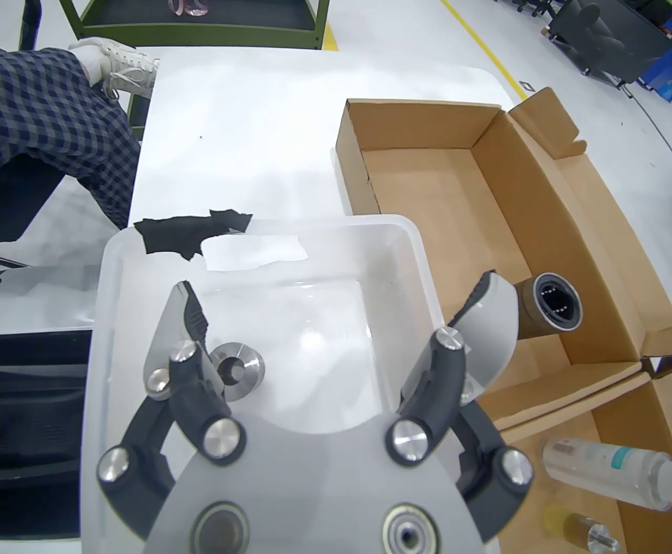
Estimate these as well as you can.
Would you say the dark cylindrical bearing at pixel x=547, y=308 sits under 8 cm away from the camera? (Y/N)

N.

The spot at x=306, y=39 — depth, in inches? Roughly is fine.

Roughly 28 in.

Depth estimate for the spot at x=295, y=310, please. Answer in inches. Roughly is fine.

I'd estimate 9 in.

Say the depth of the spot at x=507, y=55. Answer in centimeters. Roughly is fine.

It's about 202 cm away.

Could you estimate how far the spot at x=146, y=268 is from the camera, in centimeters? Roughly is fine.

The depth is 18 cm.

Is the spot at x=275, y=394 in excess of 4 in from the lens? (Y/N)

Y.

